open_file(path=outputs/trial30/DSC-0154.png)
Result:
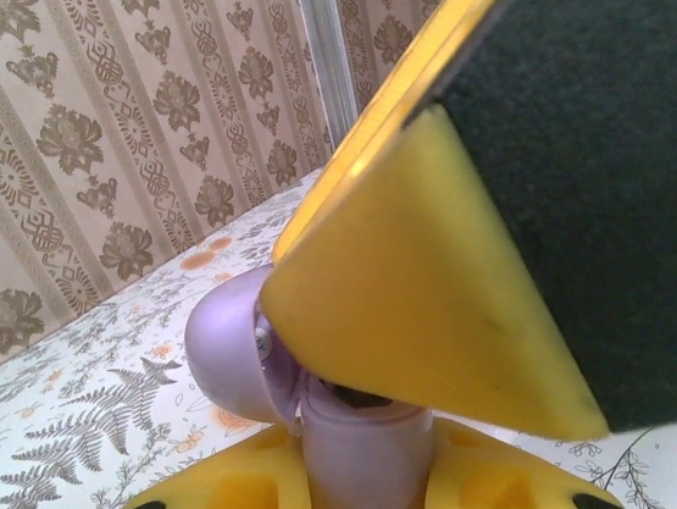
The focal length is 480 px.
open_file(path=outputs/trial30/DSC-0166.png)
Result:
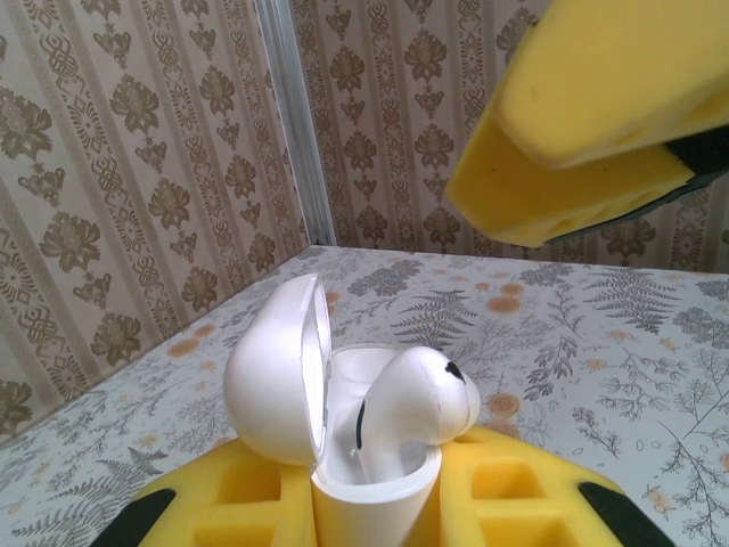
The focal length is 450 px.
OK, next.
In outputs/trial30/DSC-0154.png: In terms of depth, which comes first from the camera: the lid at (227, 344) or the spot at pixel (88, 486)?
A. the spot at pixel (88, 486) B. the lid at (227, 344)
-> B.
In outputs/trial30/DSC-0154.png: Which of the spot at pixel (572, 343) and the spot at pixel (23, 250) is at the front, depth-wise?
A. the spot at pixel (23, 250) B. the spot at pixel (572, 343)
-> B.
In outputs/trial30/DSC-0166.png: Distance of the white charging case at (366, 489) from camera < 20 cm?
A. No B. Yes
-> B.
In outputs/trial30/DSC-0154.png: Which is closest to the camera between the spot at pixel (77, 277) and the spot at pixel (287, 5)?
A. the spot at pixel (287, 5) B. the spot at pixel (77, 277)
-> B.
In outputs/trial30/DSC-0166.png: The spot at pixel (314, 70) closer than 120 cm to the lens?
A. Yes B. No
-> A.
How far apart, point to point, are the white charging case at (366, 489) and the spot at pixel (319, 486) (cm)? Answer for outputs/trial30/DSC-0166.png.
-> 0.7 cm
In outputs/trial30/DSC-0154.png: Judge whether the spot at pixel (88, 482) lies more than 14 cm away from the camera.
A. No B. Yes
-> B.
